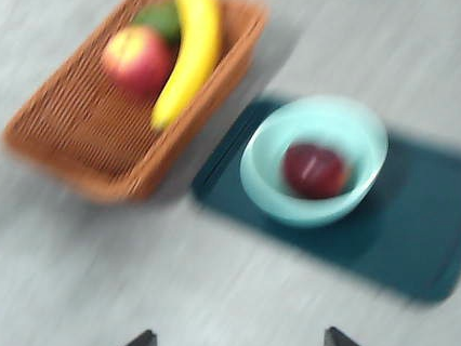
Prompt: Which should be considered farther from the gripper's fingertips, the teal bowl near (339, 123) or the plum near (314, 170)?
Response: the teal bowl

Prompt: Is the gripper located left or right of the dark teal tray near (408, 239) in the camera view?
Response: left

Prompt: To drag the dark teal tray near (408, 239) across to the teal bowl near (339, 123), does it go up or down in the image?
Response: up

